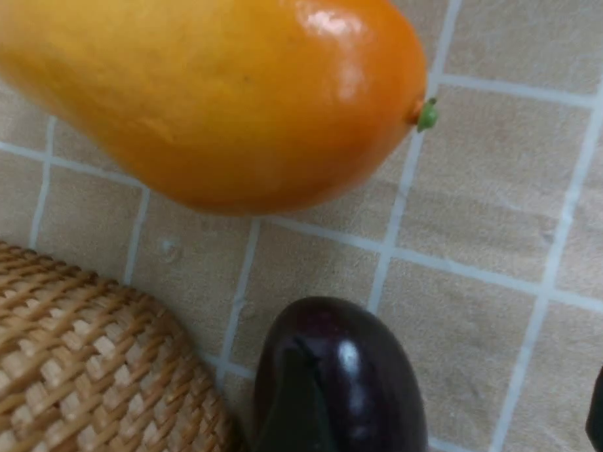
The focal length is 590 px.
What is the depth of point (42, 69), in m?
0.15
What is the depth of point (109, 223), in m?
0.20
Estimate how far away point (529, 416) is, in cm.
15.2
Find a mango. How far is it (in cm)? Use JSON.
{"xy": [210, 99], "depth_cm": 12.4}
